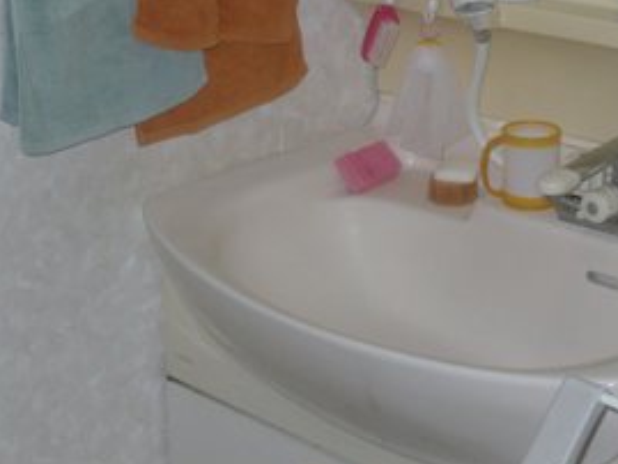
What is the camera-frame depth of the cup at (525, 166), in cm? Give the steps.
Opposite edges: (520, 120), (520, 210)
Physical size parallel to the image plane: about 11.3 cm
Apparent size = 210 - 120 = 90 px
Focal length: about 1490 px
Depth = focal length * physical size / apparent size = 1490 * 11.3 / 90 = 187.1 cm
